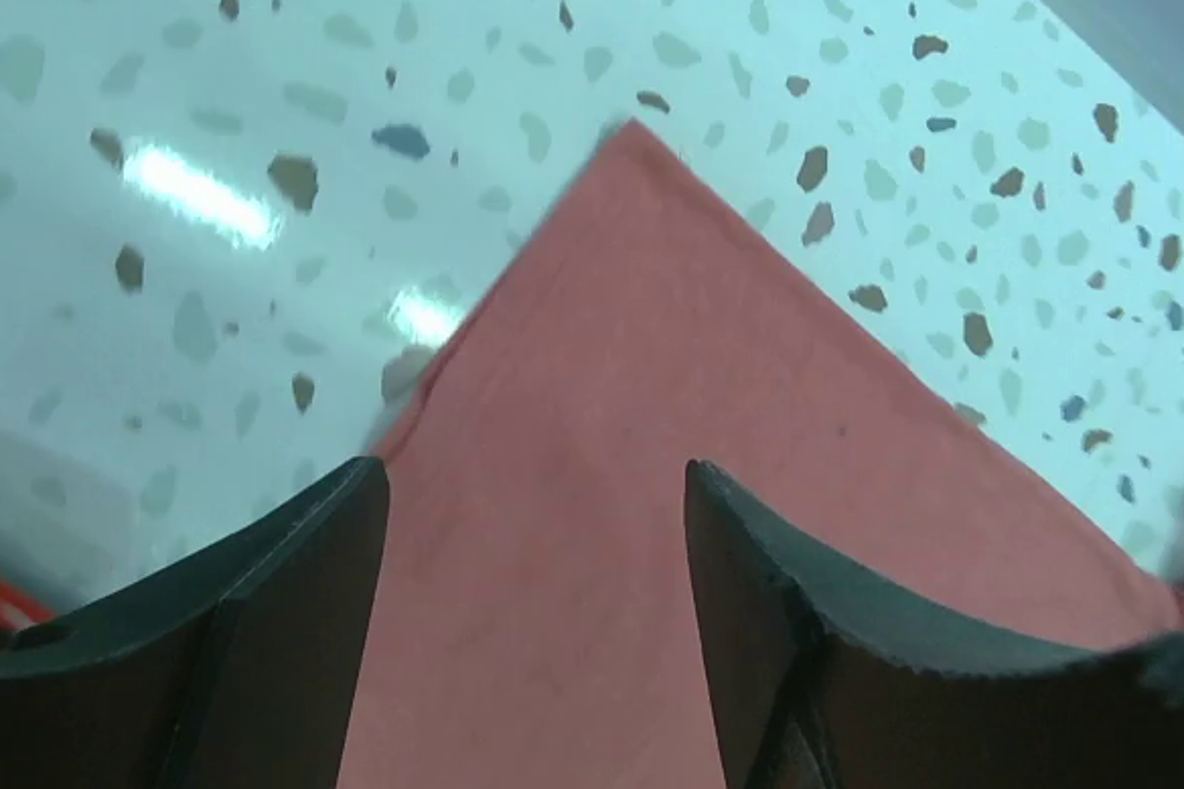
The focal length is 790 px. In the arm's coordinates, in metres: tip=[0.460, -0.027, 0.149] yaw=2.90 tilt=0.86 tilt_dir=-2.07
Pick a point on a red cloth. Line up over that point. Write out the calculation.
Red cloth: pixel (534, 692)
Going straight down, the gripper lands at: (435, 408)
Gap right in the picture ~ 0.037 m
Gap up in the picture ~ -0.107 m
Picture right, in the arm's axes = (cos(yaw), sin(yaw)) = (cos(2.90), sin(2.90)) = (-0.971, 0.239)
Picture up, in the arm's axes = (-sin(yaw), cos(yaw)) = (-0.239, -0.971)
Move = gap right * picture right + gap up * picture up = 0.037 * (-0.971, 0.239) + (-0.107) * (-0.239, -0.971) = (-0.010, 0.113) m
Goal = tip + move = (0.460, -0.027) + (-0.010, 0.113) = (0.450, 0.086) m
Length of the move = sqrt((-0.010)**2 + 0.113**2) = 0.113 m
Lined up already (within 0.02 m)? 0.113 >= 0.02, so no
